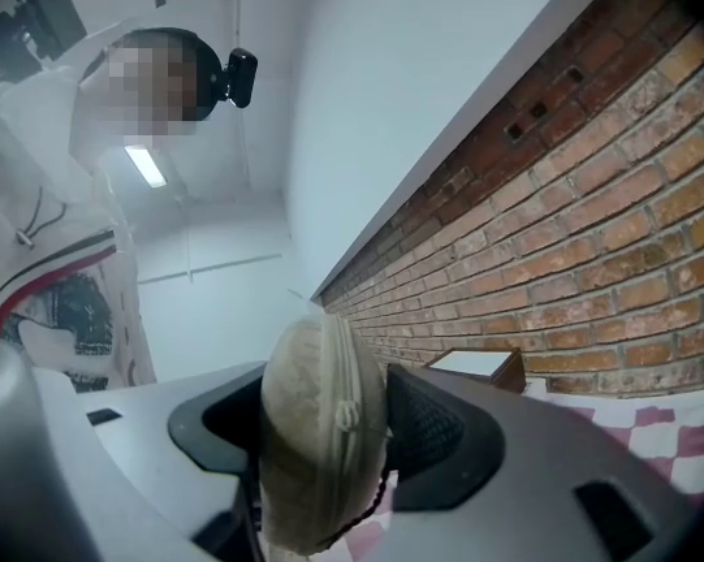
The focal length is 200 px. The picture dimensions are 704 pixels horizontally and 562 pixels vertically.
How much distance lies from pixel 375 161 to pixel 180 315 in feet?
8.093

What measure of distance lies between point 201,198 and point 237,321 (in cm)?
169.1

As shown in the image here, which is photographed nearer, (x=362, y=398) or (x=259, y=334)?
(x=362, y=398)

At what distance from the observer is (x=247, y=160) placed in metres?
1.823

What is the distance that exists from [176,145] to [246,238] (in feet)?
4.315

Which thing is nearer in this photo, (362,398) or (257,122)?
(362,398)

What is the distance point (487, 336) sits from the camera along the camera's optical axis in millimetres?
513

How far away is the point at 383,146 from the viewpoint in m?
0.536

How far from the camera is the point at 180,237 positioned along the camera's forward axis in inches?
76.02

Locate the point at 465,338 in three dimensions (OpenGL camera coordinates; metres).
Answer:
(0.372, -0.192, -0.593)

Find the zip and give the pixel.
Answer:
(335,459)

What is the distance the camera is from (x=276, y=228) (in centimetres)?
237.8

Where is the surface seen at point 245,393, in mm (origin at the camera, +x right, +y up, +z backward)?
(-40, -43, -64)

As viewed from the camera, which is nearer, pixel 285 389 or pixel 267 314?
pixel 285 389

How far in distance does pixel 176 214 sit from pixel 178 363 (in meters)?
1.880

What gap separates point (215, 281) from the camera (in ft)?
6.550

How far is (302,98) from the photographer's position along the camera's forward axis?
1.027 metres

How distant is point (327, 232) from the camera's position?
46.76 inches
